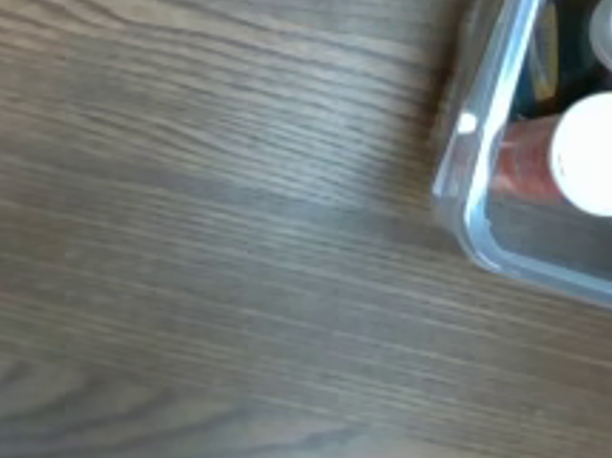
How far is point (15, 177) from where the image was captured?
38.2 centimetres

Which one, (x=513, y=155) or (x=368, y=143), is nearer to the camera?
(x=513, y=155)

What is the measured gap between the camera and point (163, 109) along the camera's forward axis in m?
0.387

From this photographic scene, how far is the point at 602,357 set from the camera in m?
0.414

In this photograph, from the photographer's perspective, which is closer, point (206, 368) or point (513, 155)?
point (513, 155)

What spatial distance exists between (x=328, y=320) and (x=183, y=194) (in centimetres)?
8.2

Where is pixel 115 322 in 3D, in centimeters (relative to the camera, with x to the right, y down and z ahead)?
(-8.1, 3.9, 38.9)

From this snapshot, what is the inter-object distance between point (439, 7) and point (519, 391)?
170 mm

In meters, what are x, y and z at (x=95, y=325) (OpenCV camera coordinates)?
(-0.089, 0.041, 0.389)

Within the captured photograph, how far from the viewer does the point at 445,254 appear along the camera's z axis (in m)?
0.404

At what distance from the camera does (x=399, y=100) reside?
398 millimetres

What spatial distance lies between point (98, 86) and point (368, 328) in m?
0.154

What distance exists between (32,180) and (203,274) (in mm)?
82

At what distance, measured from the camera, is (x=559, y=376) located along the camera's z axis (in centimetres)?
41.2

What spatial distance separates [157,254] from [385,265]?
0.097 meters

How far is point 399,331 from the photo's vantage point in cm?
40.3

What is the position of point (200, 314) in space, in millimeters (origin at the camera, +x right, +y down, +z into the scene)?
(-45, 36, 393)

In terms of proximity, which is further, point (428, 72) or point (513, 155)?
point (428, 72)

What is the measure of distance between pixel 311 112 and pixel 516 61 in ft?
0.365

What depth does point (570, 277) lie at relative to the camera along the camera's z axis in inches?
13.67

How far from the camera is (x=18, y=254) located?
1.258ft
